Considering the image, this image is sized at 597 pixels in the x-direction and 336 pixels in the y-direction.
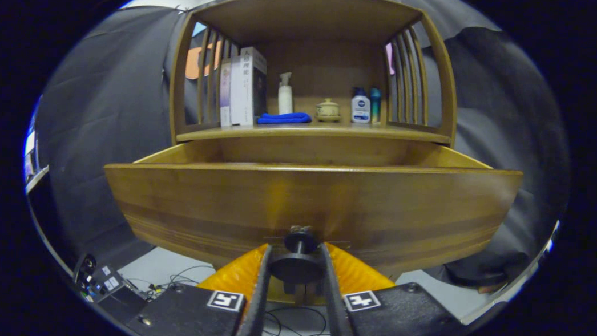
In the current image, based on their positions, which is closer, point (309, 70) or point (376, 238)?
point (376, 238)

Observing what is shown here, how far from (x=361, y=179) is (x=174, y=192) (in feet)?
0.51

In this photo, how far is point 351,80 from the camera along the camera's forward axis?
0.56 m

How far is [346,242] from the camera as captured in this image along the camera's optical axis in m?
0.14

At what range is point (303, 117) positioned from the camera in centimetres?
48.2

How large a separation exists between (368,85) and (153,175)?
0.67 metres

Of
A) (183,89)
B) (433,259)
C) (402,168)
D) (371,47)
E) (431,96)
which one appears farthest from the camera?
(431,96)

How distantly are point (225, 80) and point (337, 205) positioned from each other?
50.8cm

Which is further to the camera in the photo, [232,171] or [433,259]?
[433,259]

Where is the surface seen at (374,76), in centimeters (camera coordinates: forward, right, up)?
(54.0, 26.9, 37.9)

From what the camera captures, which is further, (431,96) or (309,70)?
(431,96)

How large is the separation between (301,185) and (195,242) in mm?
133

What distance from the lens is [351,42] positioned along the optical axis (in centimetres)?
49.9

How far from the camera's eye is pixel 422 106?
0.34 m

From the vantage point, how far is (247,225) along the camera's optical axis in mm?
140

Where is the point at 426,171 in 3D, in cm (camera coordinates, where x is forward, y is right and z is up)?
(11.9, 10.1, -0.3)

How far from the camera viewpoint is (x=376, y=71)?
0.53m

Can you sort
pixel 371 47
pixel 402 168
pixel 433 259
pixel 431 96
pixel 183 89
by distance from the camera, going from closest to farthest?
pixel 402 168, pixel 433 259, pixel 183 89, pixel 371 47, pixel 431 96

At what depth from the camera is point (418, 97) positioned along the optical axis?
0.36 metres

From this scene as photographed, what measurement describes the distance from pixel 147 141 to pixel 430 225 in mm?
1363

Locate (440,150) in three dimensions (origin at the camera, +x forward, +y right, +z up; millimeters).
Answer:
(252, 253, 39)

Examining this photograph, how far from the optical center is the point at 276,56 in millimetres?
547

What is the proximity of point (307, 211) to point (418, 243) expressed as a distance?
0.409ft
